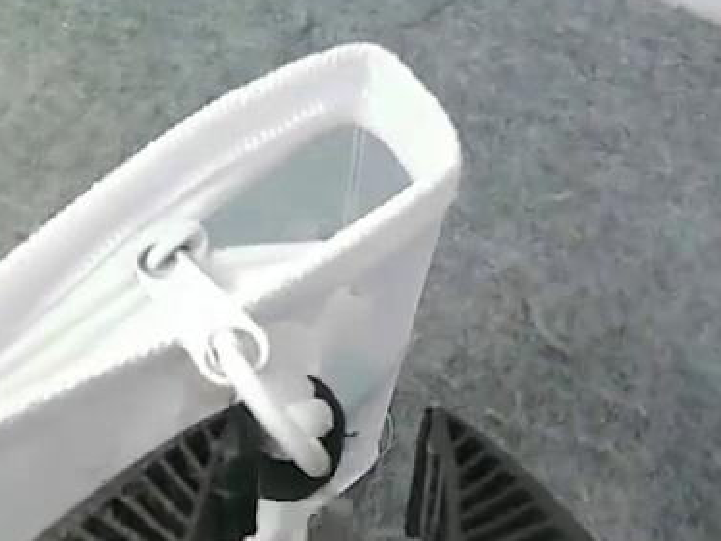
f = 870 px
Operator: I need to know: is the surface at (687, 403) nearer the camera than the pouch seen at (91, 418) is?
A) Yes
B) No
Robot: B)
